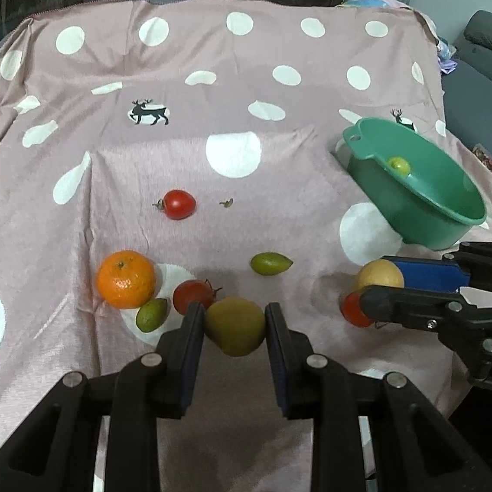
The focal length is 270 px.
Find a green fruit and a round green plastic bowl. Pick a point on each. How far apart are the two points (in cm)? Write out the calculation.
Green fruit: pixel (235, 323), depth ≈ 10.4 cm
Round green plastic bowl: pixel (432, 205), depth ≈ 19.6 cm
Offset in the image plane ≈ 19.3 cm
Depth offset = 19.6 - 10.4 = 9.2 cm
Distance = √(offset in the image plane² + depth offset²) = √(19.3² + 9.2²) = 21.4 cm
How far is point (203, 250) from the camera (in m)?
0.228
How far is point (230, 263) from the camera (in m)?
0.223
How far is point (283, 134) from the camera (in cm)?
31.6
